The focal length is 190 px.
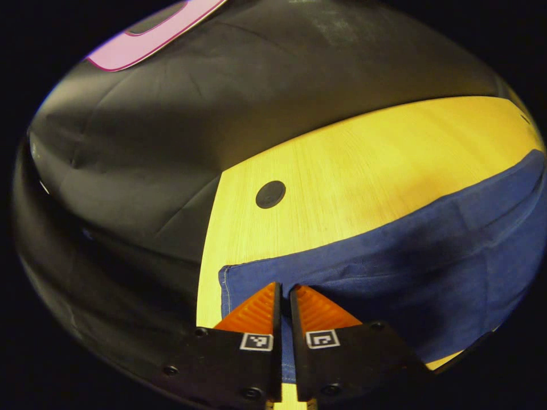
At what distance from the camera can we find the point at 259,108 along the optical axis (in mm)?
301

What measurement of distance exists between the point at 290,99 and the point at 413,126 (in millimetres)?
229

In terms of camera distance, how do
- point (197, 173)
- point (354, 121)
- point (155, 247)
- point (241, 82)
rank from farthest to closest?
point (155, 247), point (197, 173), point (354, 121), point (241, 82)

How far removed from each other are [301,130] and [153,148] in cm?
33.4

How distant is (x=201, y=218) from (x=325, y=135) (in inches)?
16.63

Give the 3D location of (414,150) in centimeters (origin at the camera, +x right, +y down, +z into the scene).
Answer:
(20.3, -9.3, 19.4)

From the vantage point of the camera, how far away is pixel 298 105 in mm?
297

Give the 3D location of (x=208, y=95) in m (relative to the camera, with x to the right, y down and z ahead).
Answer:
(-0.119, -0.226, 0.260)

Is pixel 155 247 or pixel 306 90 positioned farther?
pixel 155 247

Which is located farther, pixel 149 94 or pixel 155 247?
pixel 155 247

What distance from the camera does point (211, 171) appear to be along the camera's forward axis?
0.42 m

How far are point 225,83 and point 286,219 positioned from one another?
28.3 centimetres

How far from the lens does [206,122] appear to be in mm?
314

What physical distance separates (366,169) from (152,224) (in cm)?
58.6

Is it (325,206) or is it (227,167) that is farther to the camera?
(227,167)

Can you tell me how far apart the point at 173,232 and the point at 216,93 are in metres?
0.48

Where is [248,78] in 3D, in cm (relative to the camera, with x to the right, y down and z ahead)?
(-4.5, -24.6, 24.0)

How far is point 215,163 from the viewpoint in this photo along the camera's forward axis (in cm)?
40.7

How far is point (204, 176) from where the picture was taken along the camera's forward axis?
16.90 inches

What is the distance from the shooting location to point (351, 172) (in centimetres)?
23.6

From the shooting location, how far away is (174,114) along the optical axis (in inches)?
11.04

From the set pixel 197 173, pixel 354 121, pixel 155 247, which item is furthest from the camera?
pixel 155 247

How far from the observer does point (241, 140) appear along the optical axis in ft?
1.21
